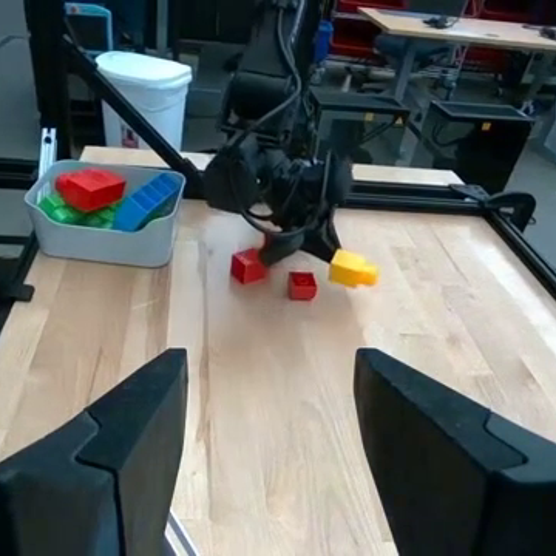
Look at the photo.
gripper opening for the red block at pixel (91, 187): 8.8 cm
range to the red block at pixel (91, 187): 65.5 cm
